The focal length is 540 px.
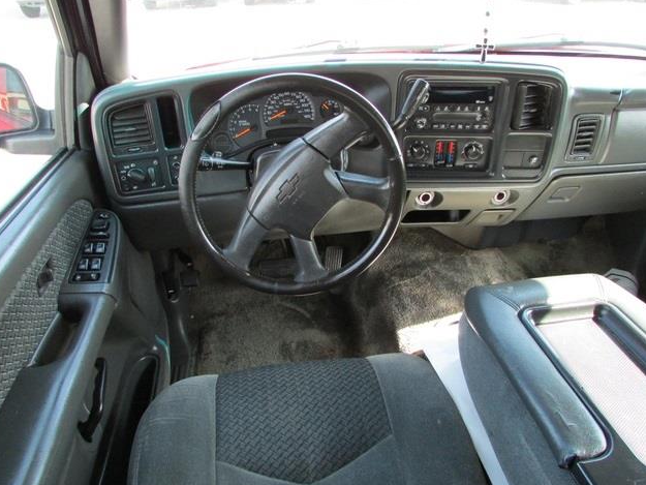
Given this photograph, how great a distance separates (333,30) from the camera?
5.53ft

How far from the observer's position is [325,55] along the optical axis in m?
1.71

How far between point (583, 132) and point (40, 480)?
5.91 feet

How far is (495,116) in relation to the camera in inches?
68.0

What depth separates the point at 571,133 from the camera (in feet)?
5.90

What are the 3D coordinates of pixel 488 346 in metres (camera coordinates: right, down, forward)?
(0.34, 0.22, 1.12)

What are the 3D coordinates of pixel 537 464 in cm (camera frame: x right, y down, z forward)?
(36, 37, 90)

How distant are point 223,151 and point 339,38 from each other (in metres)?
0.51

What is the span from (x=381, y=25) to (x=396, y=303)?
3.45 ft

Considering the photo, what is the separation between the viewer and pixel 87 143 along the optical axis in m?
1.64

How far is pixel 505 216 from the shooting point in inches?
81.3

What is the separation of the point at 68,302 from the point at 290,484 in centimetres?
70

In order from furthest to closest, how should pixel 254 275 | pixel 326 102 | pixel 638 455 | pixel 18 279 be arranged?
pixel 326 102 > pixel 254 275 > pixel 18 279 > pixel 638 455

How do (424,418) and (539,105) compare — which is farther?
(539,105)

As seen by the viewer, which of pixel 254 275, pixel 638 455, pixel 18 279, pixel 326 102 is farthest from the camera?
pixel 326 102

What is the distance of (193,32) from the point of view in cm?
165

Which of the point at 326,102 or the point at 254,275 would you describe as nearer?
the point at 254,275

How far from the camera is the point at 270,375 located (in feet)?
4.20

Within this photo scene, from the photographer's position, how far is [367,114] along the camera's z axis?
1.20 metres

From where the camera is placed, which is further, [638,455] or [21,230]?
[21,230]

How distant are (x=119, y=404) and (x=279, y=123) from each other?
0.93 m

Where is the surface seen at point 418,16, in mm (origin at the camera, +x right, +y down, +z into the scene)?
(299, -713, 1709)

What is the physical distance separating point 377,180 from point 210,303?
1.21 m
